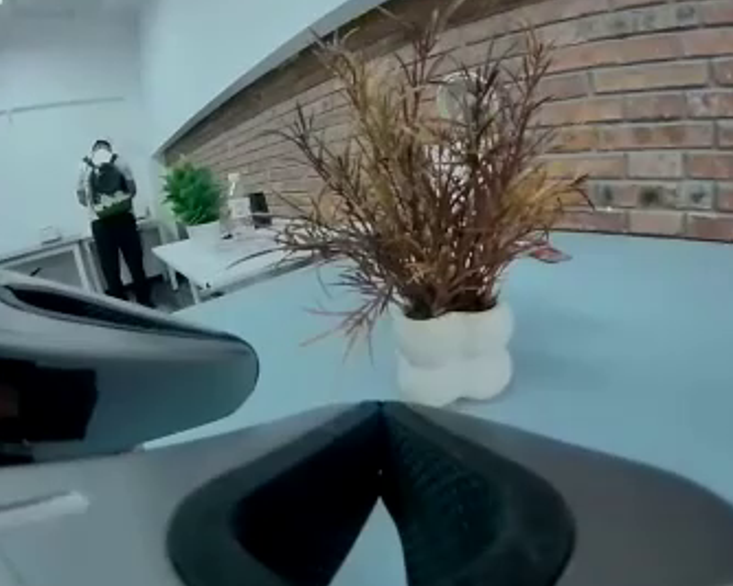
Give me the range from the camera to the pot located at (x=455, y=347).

8.9 inches

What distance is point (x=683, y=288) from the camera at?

12.7 inches

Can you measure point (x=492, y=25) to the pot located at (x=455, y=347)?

30.2 inches

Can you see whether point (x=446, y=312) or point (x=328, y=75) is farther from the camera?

Point (x=328, y=75)

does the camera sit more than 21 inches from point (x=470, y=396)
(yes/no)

No

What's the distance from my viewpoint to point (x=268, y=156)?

56.4 inches

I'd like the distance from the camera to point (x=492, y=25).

22.6 inches

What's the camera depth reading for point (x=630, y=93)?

17.6 inches

